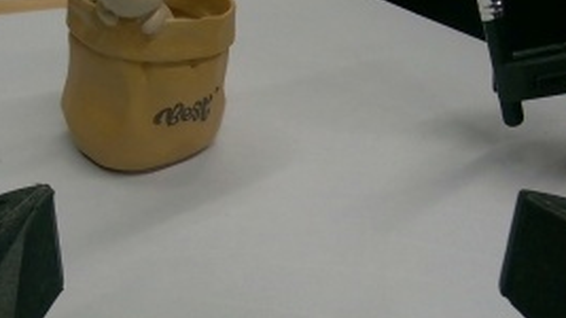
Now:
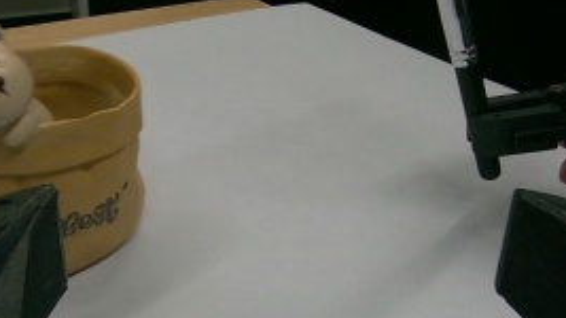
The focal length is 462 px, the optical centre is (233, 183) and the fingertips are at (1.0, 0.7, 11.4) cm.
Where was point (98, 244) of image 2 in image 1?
[192, 140]
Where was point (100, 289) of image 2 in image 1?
[184, 181]
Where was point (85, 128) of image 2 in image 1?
[198, 28]
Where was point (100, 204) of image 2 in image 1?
[198, 101]
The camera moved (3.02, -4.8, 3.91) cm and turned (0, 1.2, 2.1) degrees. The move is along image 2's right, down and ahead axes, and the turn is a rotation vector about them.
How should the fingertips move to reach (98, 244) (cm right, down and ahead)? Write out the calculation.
Match in image 1: (192, 140)
Lens distortion: small
Corrected for the turn = (192, 140) rotated by (0, -1.2, -2.1) degrees = (181, 142)
Parallax in y = 142 - 244 = -102 px
Pixels from centre = 142 - 183 = -41 px
Depth = (focal length * move down - pixels from centre * move ahead) / parallax = (462 * (-4.8) - (-41) * 3.91) / (-102) = (-2217.6 - (-160.31)) / (-102) = -2057.29 / (-102) = 20.2 cm
Right of the camera = (x - centre x) * depth / focal length = (98 - 233) * 20.2 / 462 = -5.9 cm
Down from the camera = (y - centre y) * depth / focal length = (244 - 183) * 20.2 / 462 = 2.7 cm
From the fingertips = (right, down, depth) - fingertips = (-5.9, 2.7, 20.2) - (1.0, 0.7, 11.4) = (-6.9, 2.0, 8.8) cm
Is that point where the fingertips would close? no
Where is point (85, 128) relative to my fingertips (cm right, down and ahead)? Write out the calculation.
Match in image 1: (198, 28)
Lens distortion: small
Corrected for the turn = (198, 28) rotated by (0, -1.2, -2.1) degrees = (183, 29)
Parallax in y = 29 - 128 = -99 px
Pixels from centre = 29 - 183 = -154 px
Depth = (focal length * move down - pixels from centre * move ahead) / parallax = (462 * (-4.8) - (-154) * 3.91) / (-99) = (-2217.6 - (-602.14)) / (-99) = -1615.46 / (-99) = 16.3 cm
Right of the camera = (x - centre x) * depth / focal length = (85 - 233) * 16.3 / 462 = -5.2 cm
Down from the camera = (y - centre y) * depth / focal length = (128 - 183) * 16.3 / 462 = -1.9 cm
From the fingertips = (right, down, depth) - fingertips = (-5.2, -1.9, 16.3) - (1.0, 0.7, 11.4) = (-6.2, -2.6, 4.9) cm
Is that point where the fingertips would close? no
